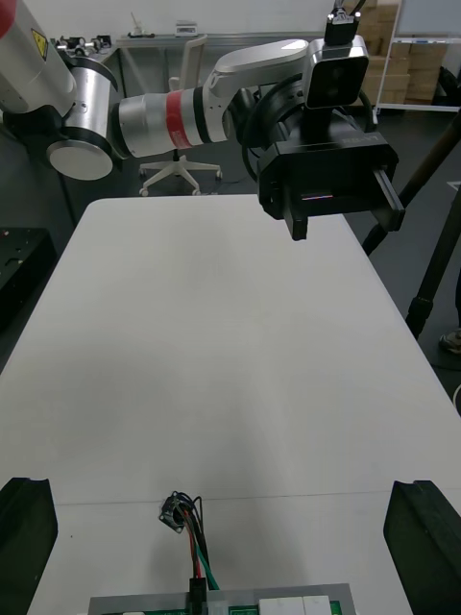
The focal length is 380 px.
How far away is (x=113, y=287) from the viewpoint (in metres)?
0.796

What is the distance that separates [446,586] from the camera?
0.244 ft

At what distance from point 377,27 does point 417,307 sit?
4251mm

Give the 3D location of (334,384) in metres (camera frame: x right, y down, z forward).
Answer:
(0.174, 0.122, 0.600)

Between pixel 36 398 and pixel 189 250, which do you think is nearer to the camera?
pixel 36 398

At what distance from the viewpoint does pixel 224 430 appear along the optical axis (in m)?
0.540

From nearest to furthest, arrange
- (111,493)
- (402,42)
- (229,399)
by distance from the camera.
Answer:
(111,493), (229,399), (402,42)

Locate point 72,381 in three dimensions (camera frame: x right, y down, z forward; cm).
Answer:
(-24.7, 11.9, 60.8)

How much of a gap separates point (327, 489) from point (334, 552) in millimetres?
71

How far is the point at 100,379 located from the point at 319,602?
451 mm

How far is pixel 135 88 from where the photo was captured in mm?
4195

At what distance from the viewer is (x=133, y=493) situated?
0.473m

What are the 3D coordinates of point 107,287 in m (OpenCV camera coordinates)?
(-0.249, -0.044, 0.796)

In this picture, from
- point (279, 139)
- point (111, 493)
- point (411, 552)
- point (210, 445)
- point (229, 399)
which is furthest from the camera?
point (229, 399)

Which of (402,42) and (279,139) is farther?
(402,42)

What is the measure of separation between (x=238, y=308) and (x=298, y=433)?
282 millimetres

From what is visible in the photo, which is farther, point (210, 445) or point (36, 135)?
point (210, 445)

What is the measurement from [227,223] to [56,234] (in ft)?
5.885

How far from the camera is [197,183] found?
307.1 centimetres

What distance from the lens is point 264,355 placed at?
2.131 feet

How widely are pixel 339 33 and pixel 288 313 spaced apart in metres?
0.505

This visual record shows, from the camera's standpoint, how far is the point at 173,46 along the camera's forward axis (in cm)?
388.3

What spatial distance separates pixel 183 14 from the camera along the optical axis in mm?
3928
